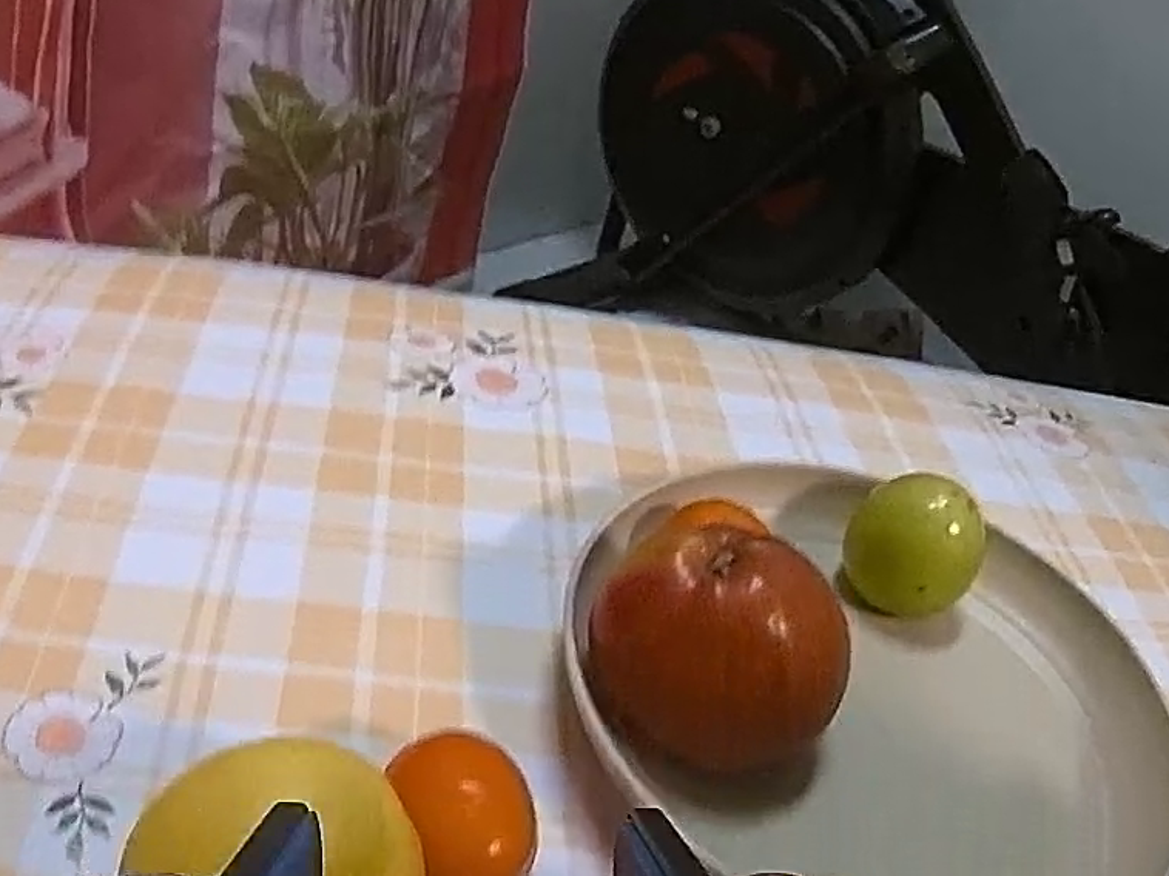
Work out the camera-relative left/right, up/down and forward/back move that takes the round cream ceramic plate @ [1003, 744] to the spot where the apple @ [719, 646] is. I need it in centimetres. left: 10.4 / up: 3.6 / back: 4.8
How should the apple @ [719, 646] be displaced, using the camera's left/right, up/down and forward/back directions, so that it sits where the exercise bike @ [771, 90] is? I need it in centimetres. right: 32.1 / up: 59.8 / forward: 102.3
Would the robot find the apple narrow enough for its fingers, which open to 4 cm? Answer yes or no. No.
